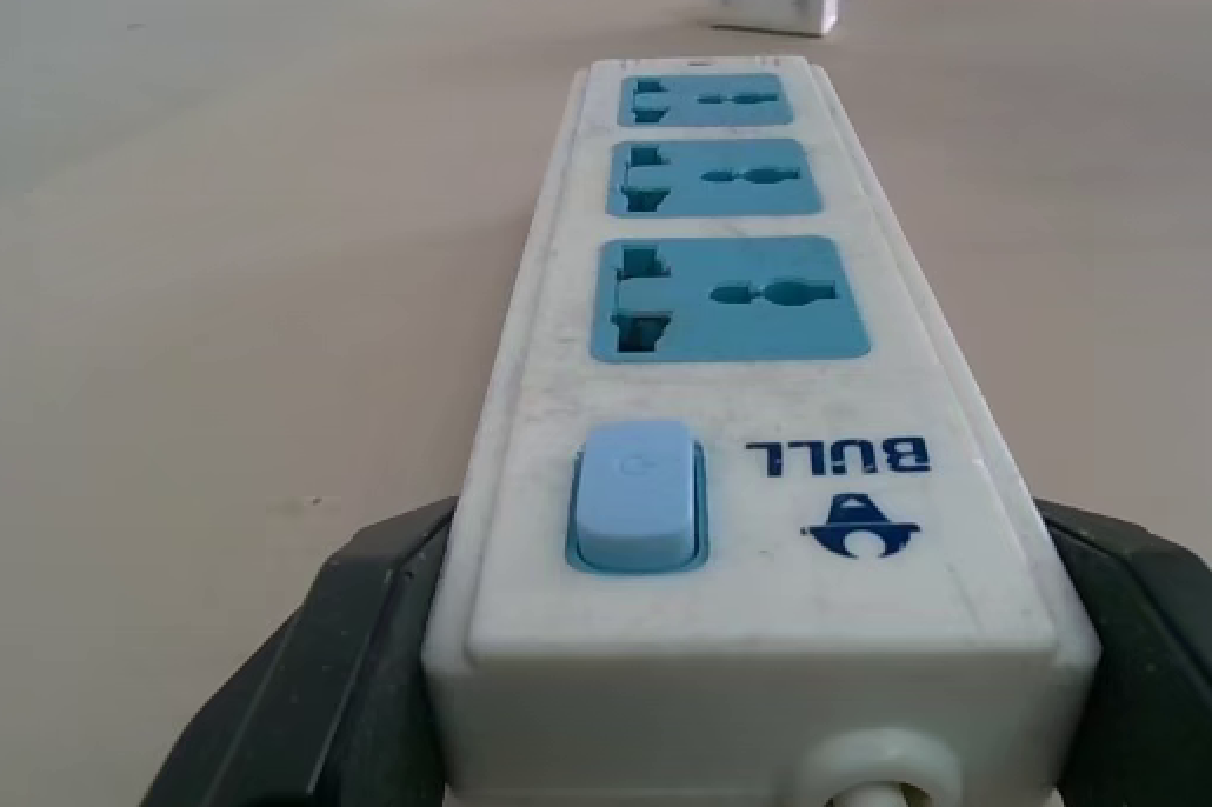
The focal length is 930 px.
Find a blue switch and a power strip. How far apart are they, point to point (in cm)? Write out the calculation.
Blue switch: pixel (638, 483), depth ≈ 8.3 cm
Power strip: pixel (754, 582), depth ≈ 7.8 cm
Gap in the image plane ≈ 1.3 cm
Depth gap = 8.3 − 7.8 = 0.5 cm
Distance = √(gap in the image plane² + depth gap²) = √(1.3² + 0.5²) = 1.4 cm
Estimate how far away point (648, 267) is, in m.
0.13
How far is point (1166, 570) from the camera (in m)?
0.07
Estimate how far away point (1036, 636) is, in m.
0.07
